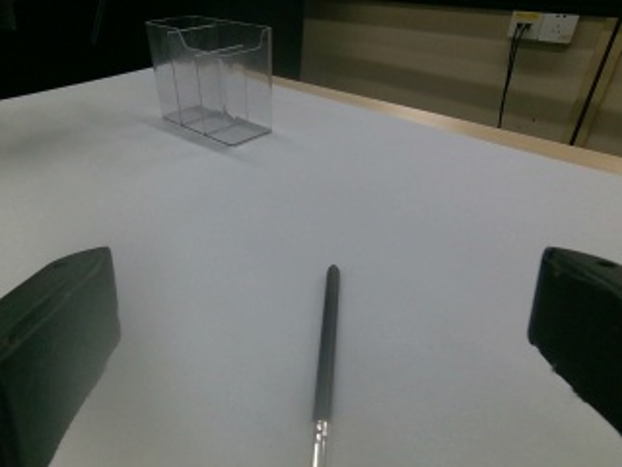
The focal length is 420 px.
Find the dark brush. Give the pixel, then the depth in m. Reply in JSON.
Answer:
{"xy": [325, 341], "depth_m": 0.207}

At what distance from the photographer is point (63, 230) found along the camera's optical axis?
0.936ft

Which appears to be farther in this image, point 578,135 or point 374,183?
point 578,135

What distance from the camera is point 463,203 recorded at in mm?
324

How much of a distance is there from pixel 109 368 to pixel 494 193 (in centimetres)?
29.4

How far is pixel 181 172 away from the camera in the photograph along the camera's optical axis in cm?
36.1

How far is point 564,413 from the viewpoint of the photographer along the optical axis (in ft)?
0.593

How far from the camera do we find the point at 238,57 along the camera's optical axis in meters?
0.374

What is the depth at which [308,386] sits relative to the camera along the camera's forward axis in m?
0.189

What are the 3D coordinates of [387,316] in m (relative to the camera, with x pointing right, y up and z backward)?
(0.040, -0.044, -0.226)

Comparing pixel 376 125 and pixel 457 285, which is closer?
pixel 457 285

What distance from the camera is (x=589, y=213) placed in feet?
1.035

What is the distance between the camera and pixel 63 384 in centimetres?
6.6

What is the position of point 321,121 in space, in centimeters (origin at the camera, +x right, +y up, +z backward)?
(1.1, 12.3, -46.6)

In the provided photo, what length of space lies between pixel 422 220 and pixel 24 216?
29.1 cm

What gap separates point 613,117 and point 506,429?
1.458m

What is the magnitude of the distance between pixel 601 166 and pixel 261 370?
40.2cm

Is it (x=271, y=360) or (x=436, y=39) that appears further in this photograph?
(x=436, y=39)
